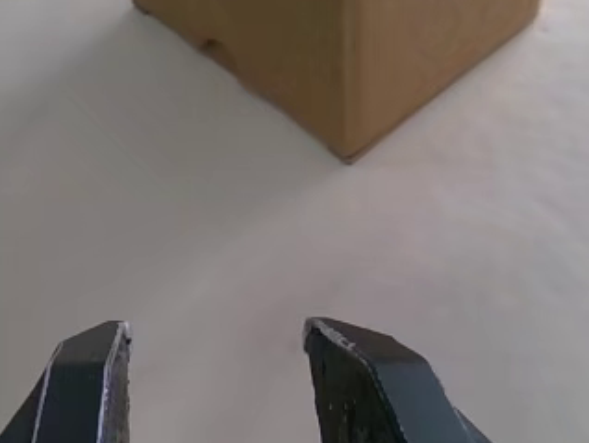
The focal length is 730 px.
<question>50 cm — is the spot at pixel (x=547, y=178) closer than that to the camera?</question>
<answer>yes</answer>
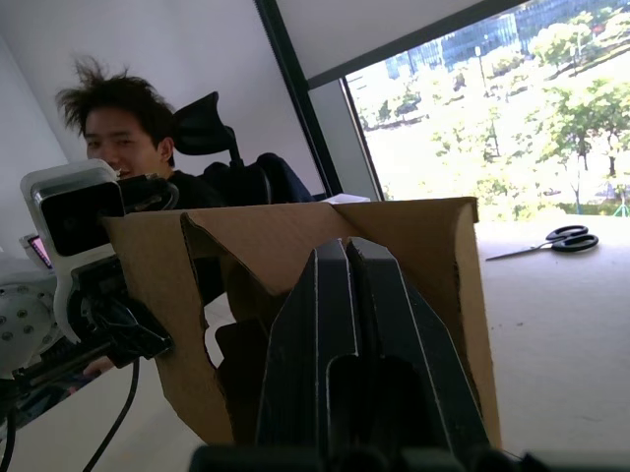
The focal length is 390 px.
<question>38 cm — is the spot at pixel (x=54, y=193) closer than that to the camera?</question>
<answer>yes</answer>
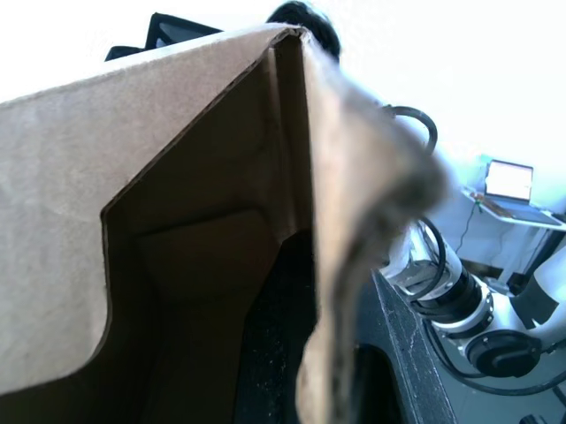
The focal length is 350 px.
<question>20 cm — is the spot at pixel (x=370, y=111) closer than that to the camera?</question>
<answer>yes</answer>
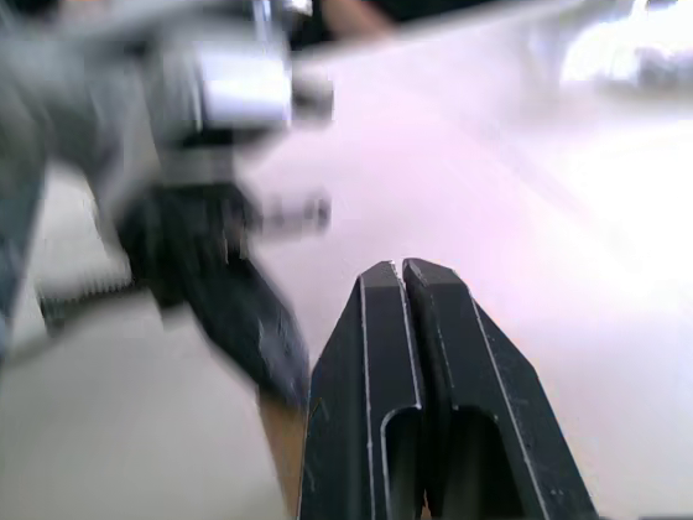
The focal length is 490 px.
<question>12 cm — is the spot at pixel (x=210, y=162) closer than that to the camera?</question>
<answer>no</answer>
